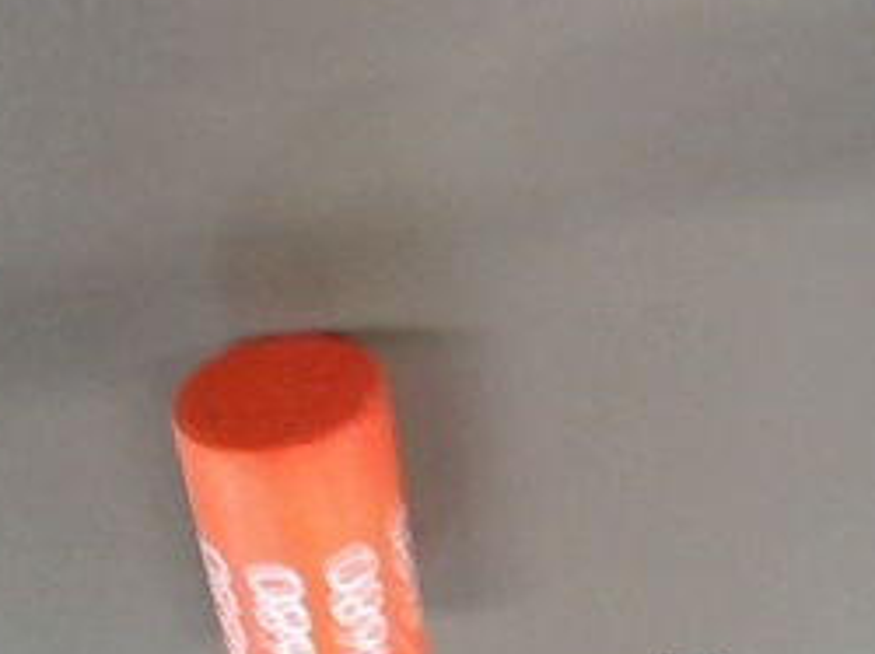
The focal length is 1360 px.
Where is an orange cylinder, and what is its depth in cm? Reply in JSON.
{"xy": [295, 536], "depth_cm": 28.0}
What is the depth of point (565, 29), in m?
0.273
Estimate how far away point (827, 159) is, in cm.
28.3
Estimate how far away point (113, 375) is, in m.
0.315
